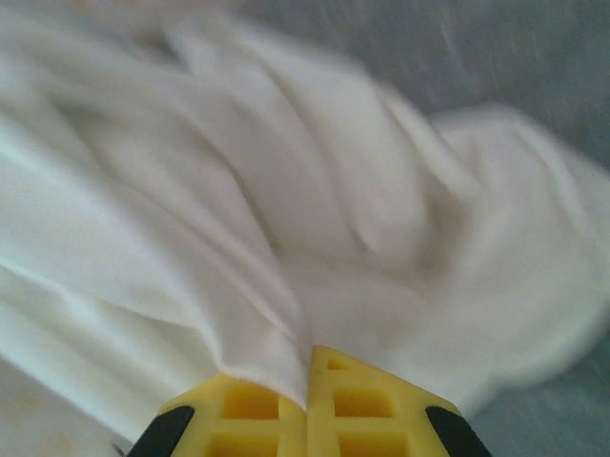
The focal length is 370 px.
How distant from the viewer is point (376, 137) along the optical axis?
0.852 feet

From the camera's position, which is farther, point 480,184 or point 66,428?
point 66,428

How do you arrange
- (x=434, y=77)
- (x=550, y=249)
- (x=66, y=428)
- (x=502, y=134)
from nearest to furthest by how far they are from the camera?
(x=550, y=249) → (x=502, y=134) → (x=434, y=77) → (x=66, y=428)

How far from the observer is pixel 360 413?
73mm

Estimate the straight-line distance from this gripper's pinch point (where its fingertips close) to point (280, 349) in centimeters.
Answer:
1.3

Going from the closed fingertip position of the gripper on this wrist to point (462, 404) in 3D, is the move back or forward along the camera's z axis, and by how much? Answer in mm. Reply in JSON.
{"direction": "forward", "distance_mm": 111}

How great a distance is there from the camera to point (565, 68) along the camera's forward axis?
8.07 inches

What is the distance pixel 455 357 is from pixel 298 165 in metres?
0.158

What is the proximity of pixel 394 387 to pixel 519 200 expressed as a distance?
18.1 centimetres

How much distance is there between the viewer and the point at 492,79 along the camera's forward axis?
9.34 inches

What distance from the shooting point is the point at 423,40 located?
28.8 centimetres

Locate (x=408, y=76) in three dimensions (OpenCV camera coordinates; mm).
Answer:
(79, -118, 293)

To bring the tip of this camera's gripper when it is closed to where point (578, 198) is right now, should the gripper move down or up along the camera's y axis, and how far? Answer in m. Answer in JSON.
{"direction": "up", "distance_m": 0.049}

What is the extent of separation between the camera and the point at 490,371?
0.651 ft

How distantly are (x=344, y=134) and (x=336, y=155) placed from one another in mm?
17

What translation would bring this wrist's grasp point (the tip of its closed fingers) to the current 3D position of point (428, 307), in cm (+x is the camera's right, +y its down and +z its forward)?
(7.3, 1.5, 13.4)

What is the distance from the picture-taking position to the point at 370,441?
59mm

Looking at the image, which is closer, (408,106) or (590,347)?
(590,347)

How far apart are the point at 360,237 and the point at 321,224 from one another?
2.8cm

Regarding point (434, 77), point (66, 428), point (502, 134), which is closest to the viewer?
point (502, 134)

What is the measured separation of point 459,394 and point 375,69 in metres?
0.261

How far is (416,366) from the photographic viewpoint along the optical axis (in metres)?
0.214

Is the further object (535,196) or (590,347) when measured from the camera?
(535,196)

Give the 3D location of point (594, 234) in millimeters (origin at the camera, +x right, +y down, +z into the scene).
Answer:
(141, 5, 182)

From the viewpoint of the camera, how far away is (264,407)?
0.073m

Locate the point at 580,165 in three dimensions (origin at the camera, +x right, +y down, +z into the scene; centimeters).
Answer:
(14.1, -3.1, 19.1)

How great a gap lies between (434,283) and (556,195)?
0.083 metres
